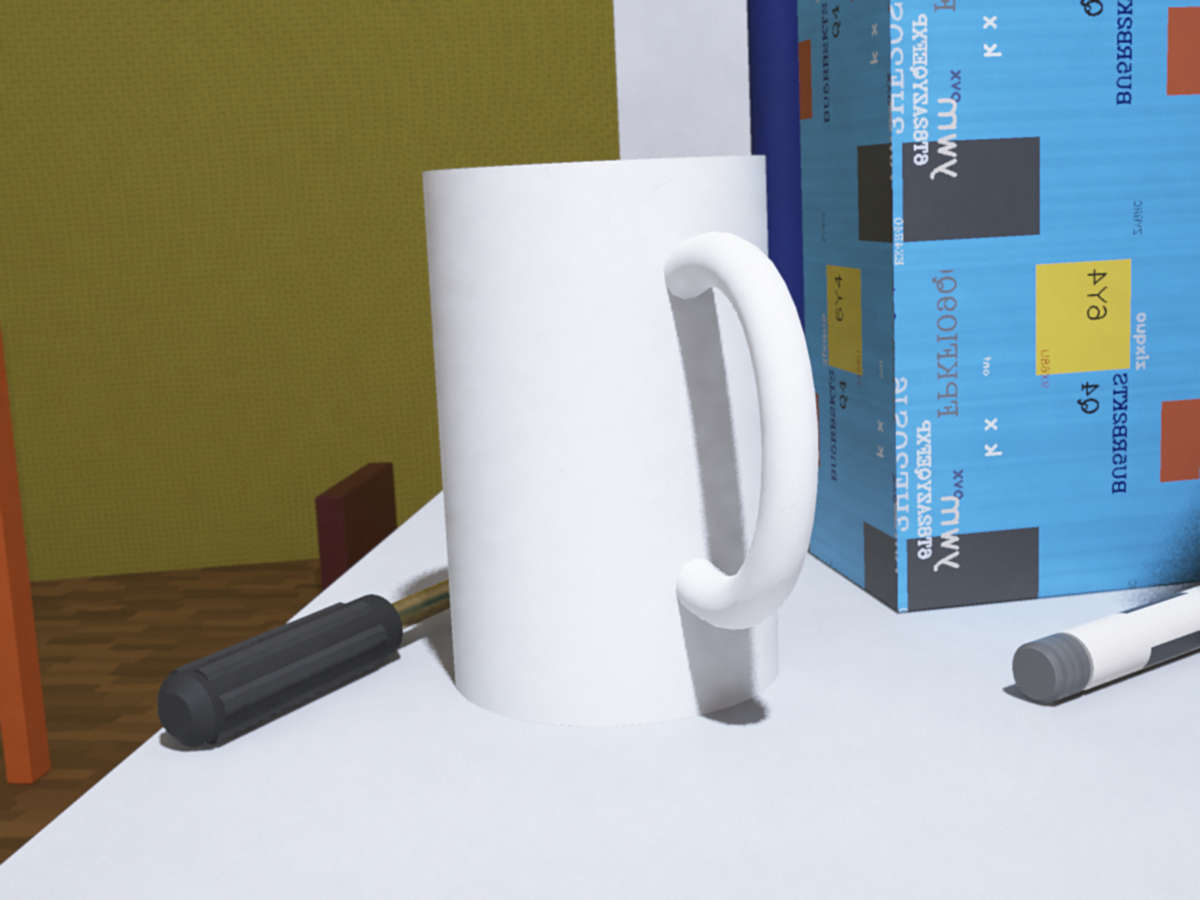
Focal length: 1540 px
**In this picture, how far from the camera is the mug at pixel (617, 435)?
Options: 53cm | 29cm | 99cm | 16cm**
29cm

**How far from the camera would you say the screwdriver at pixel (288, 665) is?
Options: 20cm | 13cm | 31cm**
31cm

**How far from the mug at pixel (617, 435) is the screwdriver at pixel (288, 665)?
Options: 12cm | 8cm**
8cm

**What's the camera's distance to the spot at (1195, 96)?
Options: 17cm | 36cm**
36cm

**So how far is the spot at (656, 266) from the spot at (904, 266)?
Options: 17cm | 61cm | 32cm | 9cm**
9cm

